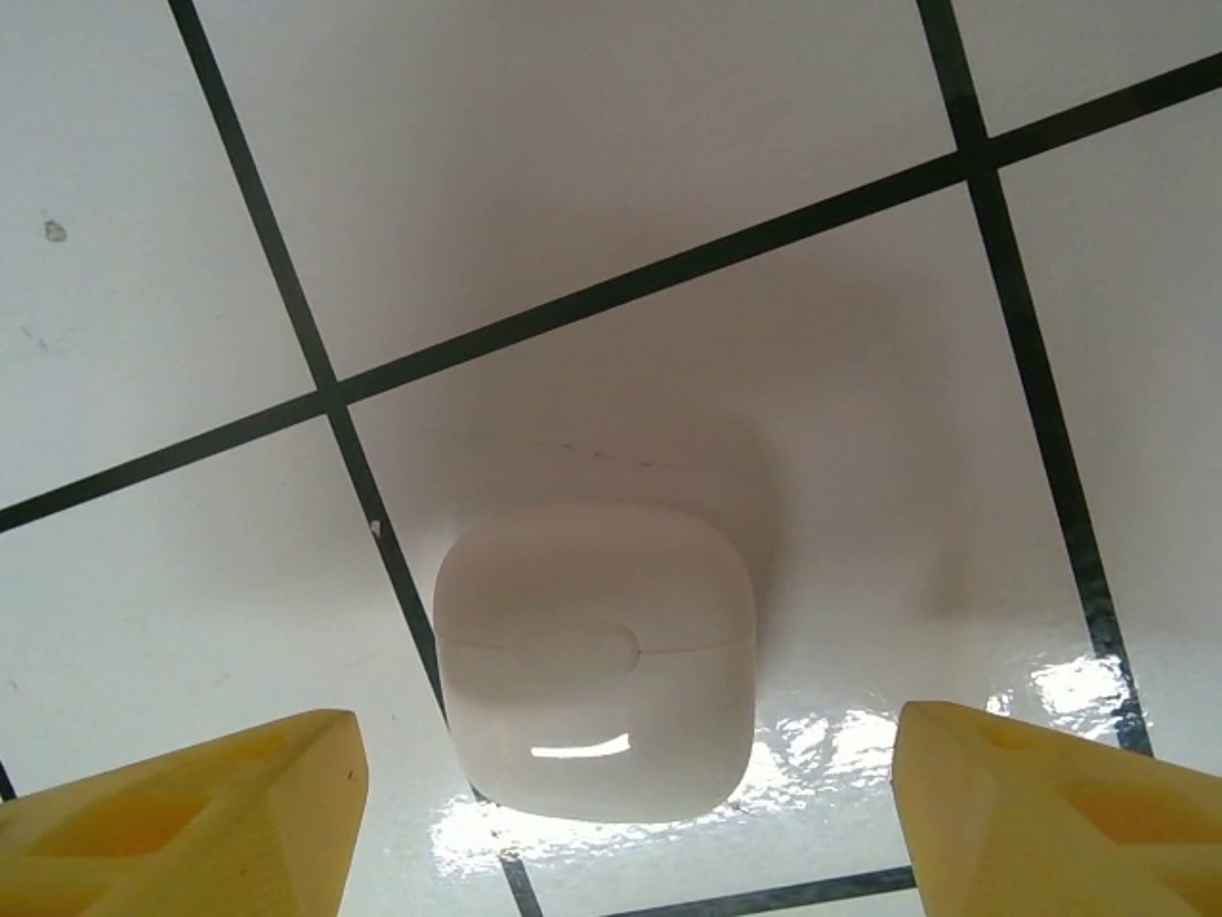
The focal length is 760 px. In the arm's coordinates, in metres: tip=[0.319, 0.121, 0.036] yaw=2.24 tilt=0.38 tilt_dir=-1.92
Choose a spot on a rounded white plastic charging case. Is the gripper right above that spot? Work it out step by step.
Rounded white plastic charging case: at (596, 625)
Where the gripper would land: (640, 711)
Gap right in the picture ~ -0.006 m
Gap up in the picture ~ 0.011 m
Picture right, in the arm's axes = (cos(yaw), sin(yaw)) = (cos(2.24), sin(2.24)) = (-0.620, 0.784)
Picture up, in the arm's axes = (-sin(yaw), cos(yaw)) = (-0.784, -0.620)
Move = gap right * picture right + gap up * picture up = -0.006 * (-0.620, 0.784) + 0.011 * (-0.784, -0.620) = (-0.005, -0.012) m
New position = tip + move = (0.319, 0.121) + (-0.005, -0.012) = (0.314, 0.109) m
Length of the move = sqrt((-0.005)**2 + (-0.012)**2) = 0.013 m
Lined up (within 0.02 m)? 0.013 < 0.02, so yes
